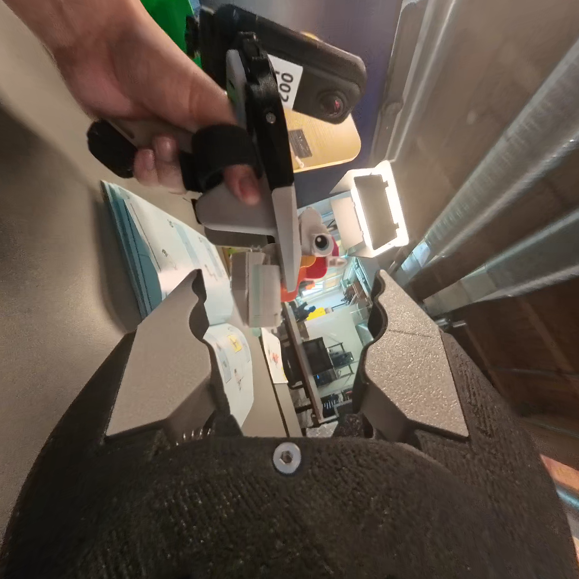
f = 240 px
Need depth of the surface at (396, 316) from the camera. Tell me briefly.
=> About 0.09 meters.
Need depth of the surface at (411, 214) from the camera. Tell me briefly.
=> About 4.19 meters.
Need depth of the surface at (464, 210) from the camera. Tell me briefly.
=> About 2.45 meters.
